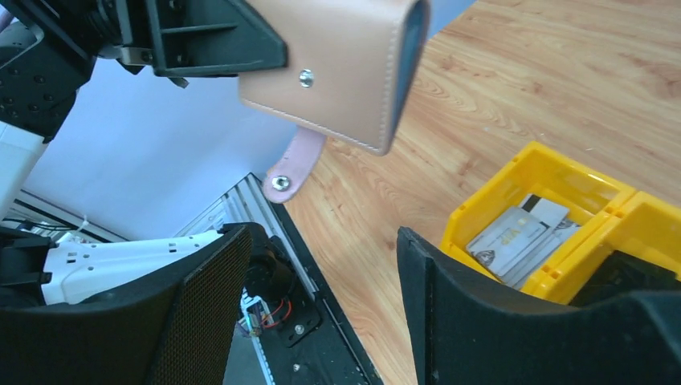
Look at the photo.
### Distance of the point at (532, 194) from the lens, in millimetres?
It's 459 mm away.

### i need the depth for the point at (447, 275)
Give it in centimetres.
Roughly 9.2 cm.

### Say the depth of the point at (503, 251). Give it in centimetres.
43.1 cm from the camera.

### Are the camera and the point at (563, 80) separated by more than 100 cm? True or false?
False

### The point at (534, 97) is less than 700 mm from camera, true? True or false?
True

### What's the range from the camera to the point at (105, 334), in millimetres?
Around 56 mm.

